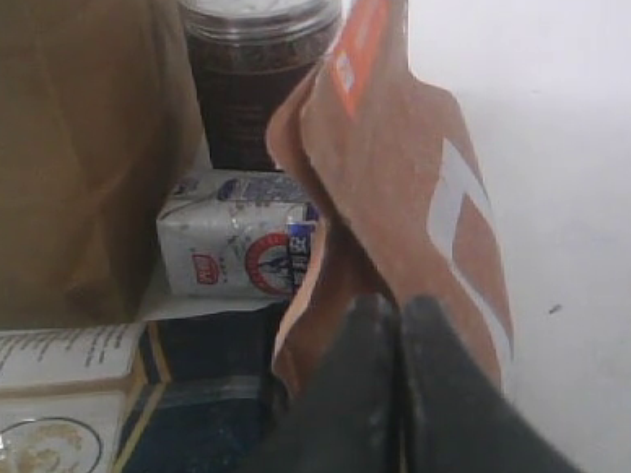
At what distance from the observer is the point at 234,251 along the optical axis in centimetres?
35.7

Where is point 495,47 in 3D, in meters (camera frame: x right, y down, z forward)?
(0.130, -0.136, 0.564)

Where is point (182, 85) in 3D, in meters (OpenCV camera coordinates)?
(-0.071, -0.081, 0.429)

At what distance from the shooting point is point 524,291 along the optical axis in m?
0.370

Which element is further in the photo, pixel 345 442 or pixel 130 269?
pixel 130 269

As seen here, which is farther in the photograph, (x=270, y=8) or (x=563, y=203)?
(x=563, y=203)

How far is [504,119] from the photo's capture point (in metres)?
0.487

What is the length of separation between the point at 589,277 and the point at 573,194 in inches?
2.54

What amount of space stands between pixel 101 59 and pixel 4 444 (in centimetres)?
14.7

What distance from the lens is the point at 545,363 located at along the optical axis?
337mm

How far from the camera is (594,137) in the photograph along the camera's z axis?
0.462 m

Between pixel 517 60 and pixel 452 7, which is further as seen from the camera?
pixel 452 7

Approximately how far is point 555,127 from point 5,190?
0.309 metres

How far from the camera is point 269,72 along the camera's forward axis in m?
0.348

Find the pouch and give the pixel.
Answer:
(399, 156)

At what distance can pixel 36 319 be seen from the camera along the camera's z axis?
37.9 cm

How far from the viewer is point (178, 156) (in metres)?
0.426

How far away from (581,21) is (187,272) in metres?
0.381
